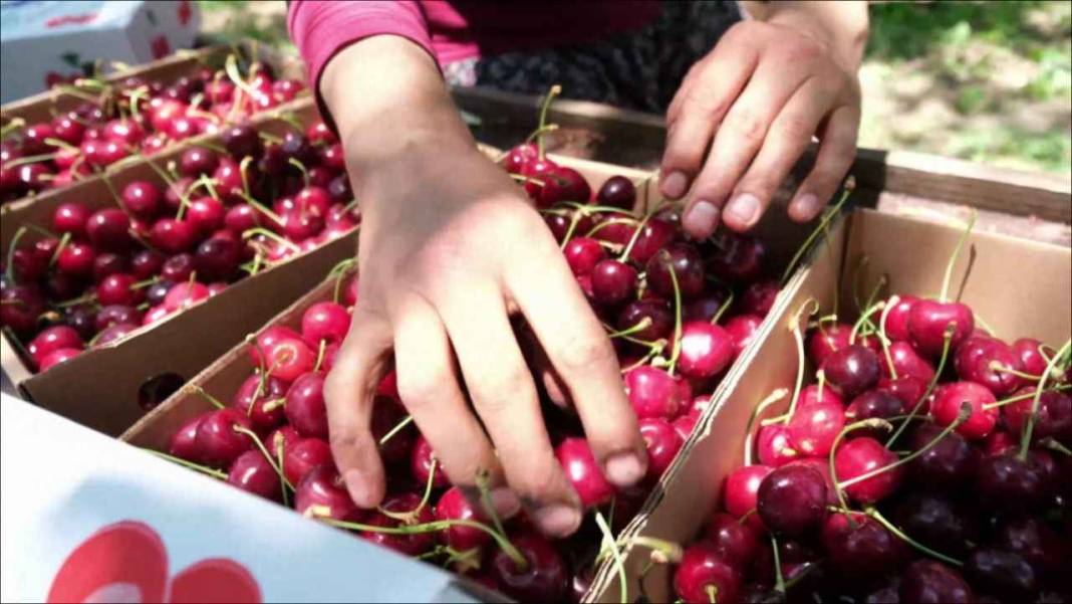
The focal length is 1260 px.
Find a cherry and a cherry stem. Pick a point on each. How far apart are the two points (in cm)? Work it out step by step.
Cherry: at (861, 546), depth ≈ 33.3 cm
Cherry stem: at (911, 455), depth ≈ 34.4 cm
Difference across the image ≈ 2.8 cm
Depth difference = 34.4 − 33.3 = 1.1 cm
Total distance = √(difference across the image² + depth difference²) = √(2.8² + 1.1²) = 3.0 cm
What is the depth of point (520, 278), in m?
0.307
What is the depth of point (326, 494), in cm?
33.1
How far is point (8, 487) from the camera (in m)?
0.313
